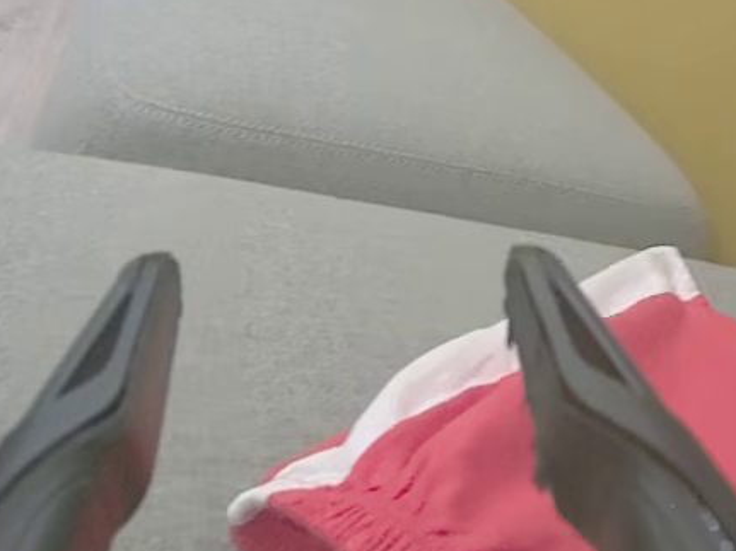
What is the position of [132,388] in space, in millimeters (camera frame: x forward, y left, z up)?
(84, 24, -11)

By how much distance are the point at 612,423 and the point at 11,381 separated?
229 mm

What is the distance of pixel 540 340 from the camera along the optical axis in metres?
0.09

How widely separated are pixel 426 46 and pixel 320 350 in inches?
19.20

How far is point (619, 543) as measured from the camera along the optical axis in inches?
3.04

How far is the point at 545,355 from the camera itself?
0.291 feet

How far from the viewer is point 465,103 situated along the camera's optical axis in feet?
2.23

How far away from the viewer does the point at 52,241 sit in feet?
1.09

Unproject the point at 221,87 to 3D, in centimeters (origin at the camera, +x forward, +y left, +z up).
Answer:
(59.3, 10.6, 13.6)

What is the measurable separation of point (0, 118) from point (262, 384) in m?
1.00

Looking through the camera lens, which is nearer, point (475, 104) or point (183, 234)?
point (183, 234)

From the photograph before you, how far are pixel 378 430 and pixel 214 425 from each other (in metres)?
0.06

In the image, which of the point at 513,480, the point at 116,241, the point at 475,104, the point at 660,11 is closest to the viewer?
the point at 513,480

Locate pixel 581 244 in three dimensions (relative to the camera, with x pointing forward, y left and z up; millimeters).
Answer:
(498, -125, 19)

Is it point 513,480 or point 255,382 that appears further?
point 255,382

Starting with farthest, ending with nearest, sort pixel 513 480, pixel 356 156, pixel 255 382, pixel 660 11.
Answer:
1. pixel 660 11
2. pixel 356 156
3. pixel 255 382
4. pixel 513 480

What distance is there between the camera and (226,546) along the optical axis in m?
0.24

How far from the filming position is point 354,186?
1.999ft

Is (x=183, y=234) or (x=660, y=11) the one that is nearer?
(x=183, y=234)

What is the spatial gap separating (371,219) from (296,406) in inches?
6.69

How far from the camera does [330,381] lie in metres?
0.30

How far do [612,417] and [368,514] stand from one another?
0.12m

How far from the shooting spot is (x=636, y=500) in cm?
7.4
